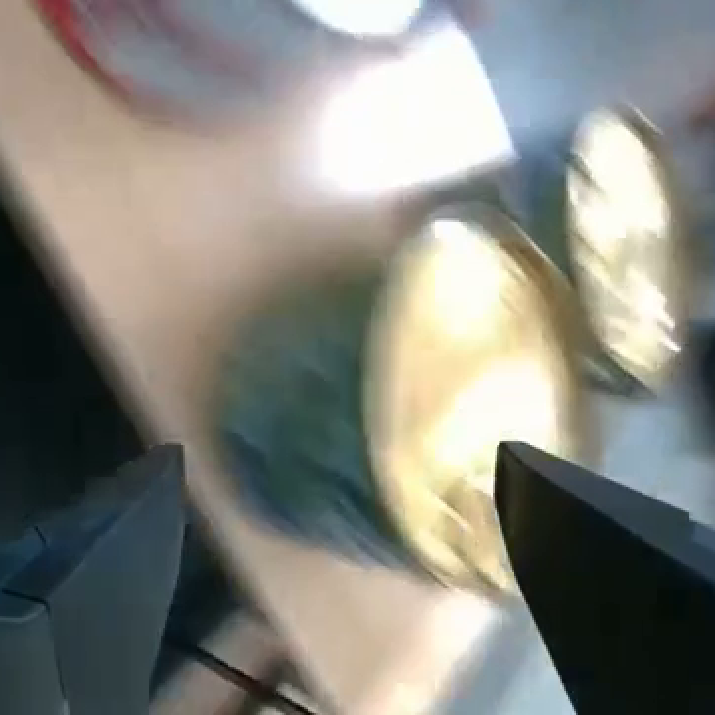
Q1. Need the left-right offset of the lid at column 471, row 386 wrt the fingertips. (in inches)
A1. It's 1.5 inches to the right.

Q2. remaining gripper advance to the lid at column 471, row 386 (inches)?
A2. Estimated 2.3 inches.

